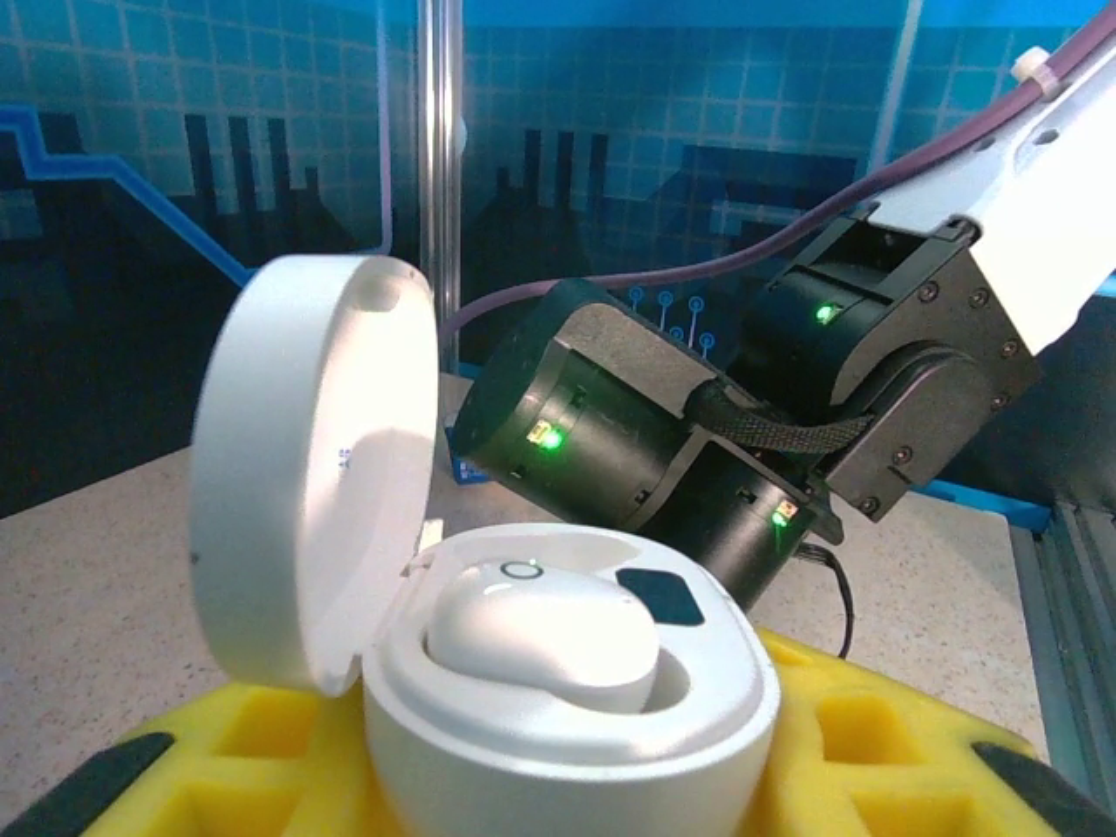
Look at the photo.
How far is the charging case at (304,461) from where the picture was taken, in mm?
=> 45 millimetres.
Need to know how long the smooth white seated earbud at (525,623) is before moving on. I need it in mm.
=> 20 millimetres.
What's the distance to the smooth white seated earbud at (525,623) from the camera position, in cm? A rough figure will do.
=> 6 centimetres.
